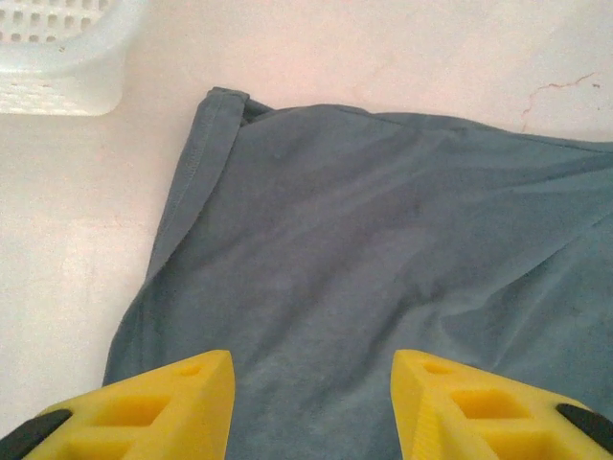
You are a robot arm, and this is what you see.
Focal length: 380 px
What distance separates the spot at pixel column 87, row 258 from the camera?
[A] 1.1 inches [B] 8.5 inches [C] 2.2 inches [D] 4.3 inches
B
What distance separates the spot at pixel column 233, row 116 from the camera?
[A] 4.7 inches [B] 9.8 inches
B
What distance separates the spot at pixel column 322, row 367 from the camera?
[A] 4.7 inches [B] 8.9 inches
B
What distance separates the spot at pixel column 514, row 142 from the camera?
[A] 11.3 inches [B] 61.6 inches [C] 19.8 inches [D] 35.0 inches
A
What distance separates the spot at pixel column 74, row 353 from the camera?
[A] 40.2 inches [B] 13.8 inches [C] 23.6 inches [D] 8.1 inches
D
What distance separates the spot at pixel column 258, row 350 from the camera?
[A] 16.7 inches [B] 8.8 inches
B
